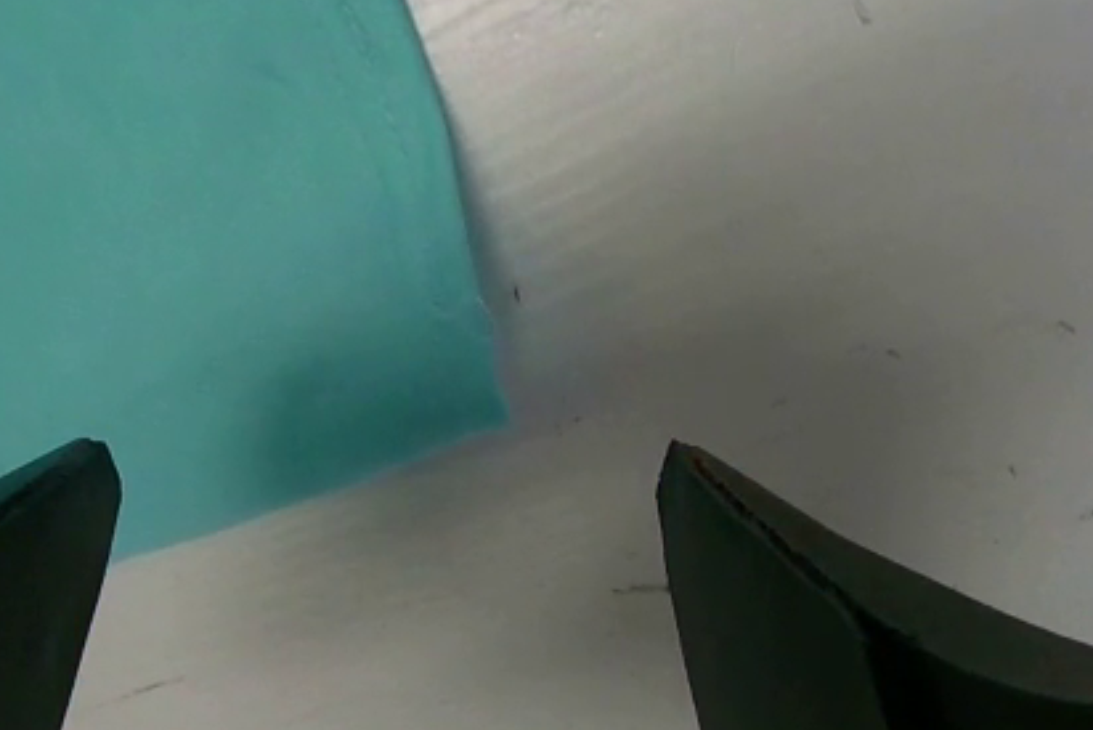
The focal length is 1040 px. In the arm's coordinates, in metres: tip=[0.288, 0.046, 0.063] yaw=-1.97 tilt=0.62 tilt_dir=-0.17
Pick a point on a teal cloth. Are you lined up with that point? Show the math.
Teal cloth: at (14, 128)
Where the gripper would land if lowered straight down: (441, 367)
Gap right in the picture ≈ -0.081 m
Gap up in the picture ≈ 0.044 m
Picture right, in the arm's axes = (cos(yaw), sin(yaw)) = (cos(-1.97), sin(-1.97)) = (-0.389, -0.921)
Picture up, in the arm's axes = (-sin(yaw), cos(yaw)) = (0.921, -0.389)
Move = gap right × picture right + gap up × picture up = -0.081 × (-0.389, -0.921) + 0.044 × (0.921, -0.389) = (0.072, 0.057) m
Goal = tip + move = (0.288, 0.046) + (0.072, 0.057) = (0.360, 0.103) m
Length of the move = √(0.072² + 0.057²) = 0.092 m
Lined up (within 0.02 m)? 0.092 ≥ 0.02, so no
